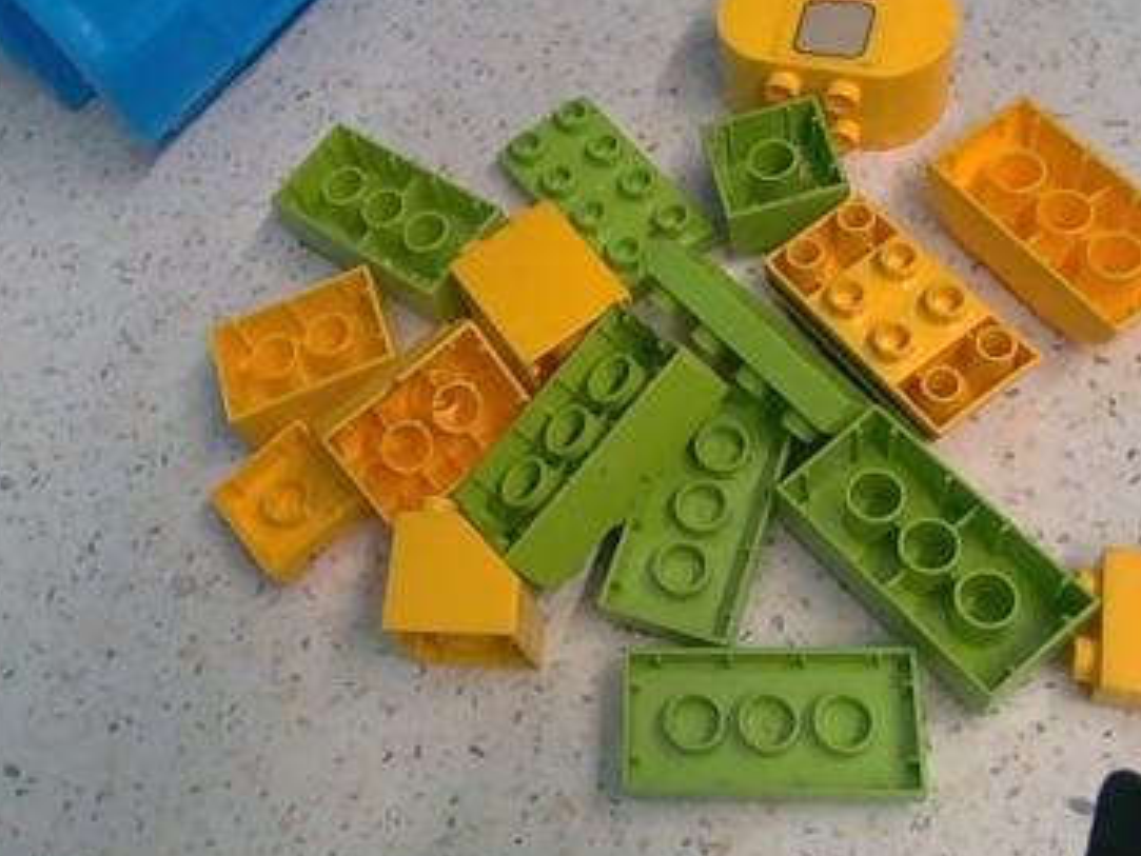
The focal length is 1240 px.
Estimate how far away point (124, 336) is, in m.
0.375
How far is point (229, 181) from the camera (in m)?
0.394
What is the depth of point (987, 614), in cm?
26.9
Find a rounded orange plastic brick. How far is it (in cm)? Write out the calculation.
Position in the image: (839, 74)
Edge pixels: (719, 41), (952, 64)
Size in pixels = √((952 − 719)² + (64 − 41)²) = 234 px
Real size ≈ 6.0 cm
Distance = focal length × real size / size in pixels = 1240 × 6.0 / 234 = 31.8 cm
